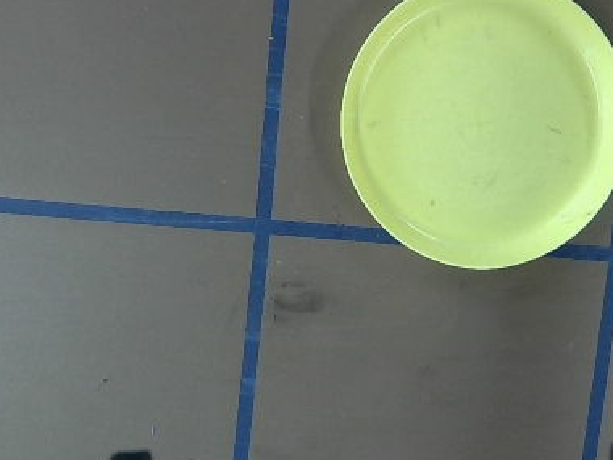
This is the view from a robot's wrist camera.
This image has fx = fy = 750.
depth of point column 104, row 394 0.496 metres
What's the range from the camera to point column 84, row 280? 0.483 metres
In three-dimensional space, how far apart are point column 399, row 58 and point column 421, row 168? 0.071 metres
Say the depth of point column 147, row 50. 0.462 metres
What's the camera's distance to point column 399, row 58? 0.465 metres
How far from point column 147, row 50 is point column 84, row 280? 0.151 metres
